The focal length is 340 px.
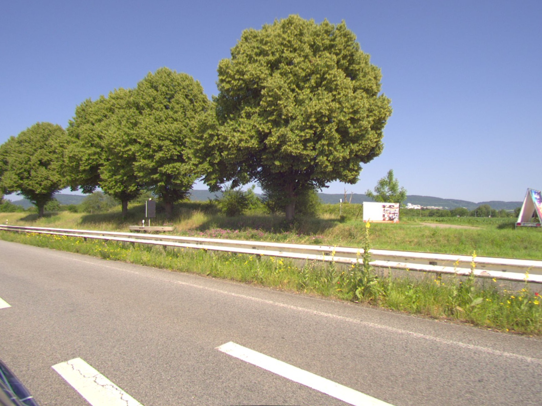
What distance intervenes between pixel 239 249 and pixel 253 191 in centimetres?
4731

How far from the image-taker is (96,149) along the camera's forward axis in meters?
37.0

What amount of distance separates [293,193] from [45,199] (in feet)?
182

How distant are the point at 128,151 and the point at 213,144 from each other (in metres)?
12.3

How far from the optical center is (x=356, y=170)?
69.4 feet

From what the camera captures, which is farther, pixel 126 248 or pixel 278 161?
pixel 278 161

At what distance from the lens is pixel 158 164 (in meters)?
31.2

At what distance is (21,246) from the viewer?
15.4 meters

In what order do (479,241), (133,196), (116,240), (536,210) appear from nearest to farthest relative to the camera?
(116,240) → (479,241) → (536,210) → (133,196)

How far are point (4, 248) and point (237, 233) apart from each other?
1297 centimetres

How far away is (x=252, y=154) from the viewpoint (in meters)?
25.1

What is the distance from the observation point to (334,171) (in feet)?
69.3

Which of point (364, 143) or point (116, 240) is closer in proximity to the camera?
point (116, 240)

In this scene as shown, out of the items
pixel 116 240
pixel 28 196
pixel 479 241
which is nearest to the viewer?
pixel 116 240

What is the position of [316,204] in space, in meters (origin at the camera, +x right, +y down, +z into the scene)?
(5.42, 0.18, 40.25)

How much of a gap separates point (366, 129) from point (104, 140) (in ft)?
98.1

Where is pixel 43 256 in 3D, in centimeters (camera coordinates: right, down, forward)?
(-777, 179, 1146)

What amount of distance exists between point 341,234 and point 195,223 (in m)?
16.5

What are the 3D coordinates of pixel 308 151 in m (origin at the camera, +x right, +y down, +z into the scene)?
(2.23, -2.95, 19.85)

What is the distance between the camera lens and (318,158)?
19.5 meters

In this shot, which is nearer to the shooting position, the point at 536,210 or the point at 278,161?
the point at 278,161

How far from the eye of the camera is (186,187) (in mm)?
32761

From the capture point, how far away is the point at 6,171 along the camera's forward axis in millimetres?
57447
